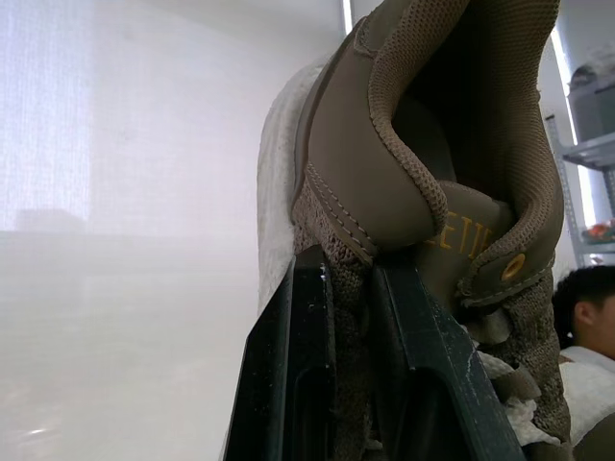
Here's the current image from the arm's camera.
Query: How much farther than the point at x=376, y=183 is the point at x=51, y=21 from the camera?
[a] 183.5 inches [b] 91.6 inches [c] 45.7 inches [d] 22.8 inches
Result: d
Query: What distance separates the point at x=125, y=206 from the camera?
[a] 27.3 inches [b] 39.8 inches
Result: a
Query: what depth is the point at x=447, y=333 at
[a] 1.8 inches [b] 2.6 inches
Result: b
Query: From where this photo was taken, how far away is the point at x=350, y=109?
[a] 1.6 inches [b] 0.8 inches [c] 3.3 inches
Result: c
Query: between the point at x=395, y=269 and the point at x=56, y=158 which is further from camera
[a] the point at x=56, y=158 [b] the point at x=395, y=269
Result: a
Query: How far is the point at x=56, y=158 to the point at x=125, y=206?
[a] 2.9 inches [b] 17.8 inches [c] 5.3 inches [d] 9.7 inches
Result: c
